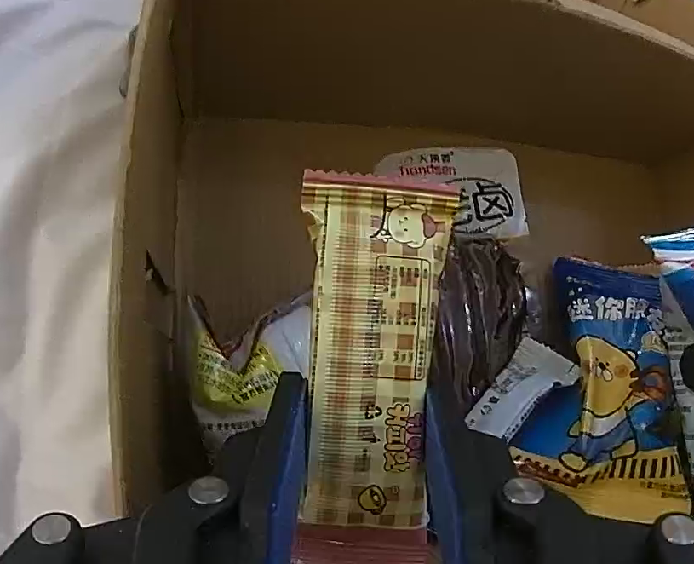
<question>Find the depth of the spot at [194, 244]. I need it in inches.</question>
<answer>8.1 inches</answer>
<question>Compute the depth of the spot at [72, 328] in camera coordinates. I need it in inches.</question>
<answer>7.9 inches</answer>
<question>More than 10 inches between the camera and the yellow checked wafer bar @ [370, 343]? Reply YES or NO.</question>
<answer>NO</answer>
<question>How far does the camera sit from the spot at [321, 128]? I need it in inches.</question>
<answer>8.9 inches</answer>
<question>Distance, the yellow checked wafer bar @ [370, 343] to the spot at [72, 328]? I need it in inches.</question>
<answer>5.9 inches</answer>
